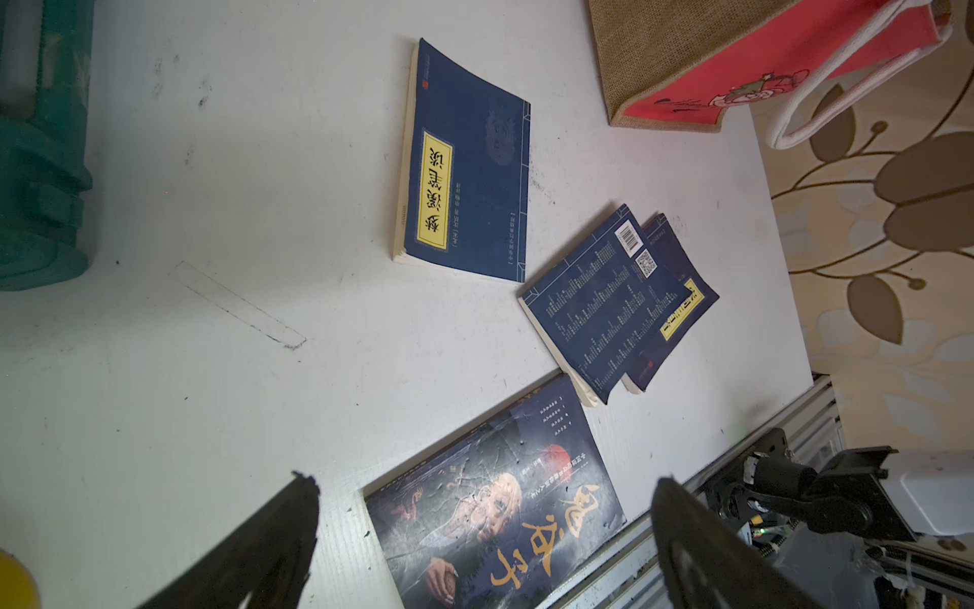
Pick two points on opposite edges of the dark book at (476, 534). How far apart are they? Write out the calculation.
Physical span ≈ 20.6 cm
Endpoints: (396, 586), (600, 456)
Span in pixels = √((600 − 396)² + (586 − 456)²) = 242 px
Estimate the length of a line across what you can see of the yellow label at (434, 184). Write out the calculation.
Physical span ≈ 9.2 cm
Endpoints: (432, 245), (437, 138)
Span in pixels = √((437 − 432)² + (245 − 138)²) = 107 px
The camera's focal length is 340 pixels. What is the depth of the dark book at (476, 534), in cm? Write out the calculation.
Depth = focal length × physical span ÷ span in pixels = 340 × 20.6 ÷ 242 = 28.9 cm
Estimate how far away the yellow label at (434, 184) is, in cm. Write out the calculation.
Depth = focal length × physical span ÷ span in pixels = 340 × 9.2 ÷ 107 = 29.2 cm
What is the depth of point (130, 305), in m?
0.213
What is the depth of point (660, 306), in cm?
39.5
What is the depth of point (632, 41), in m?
0.394
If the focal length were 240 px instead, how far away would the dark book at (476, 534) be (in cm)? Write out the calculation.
Depth = focal length × physical span ÷ span in pixels = 240 × 20.6 ÷ 242 = 20.4 cm
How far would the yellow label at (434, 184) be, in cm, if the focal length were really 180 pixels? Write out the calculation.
Depth = focal length × physical span ÷ span in pixels = 180 × 9.2 ÷ 107 = 15.5 cm
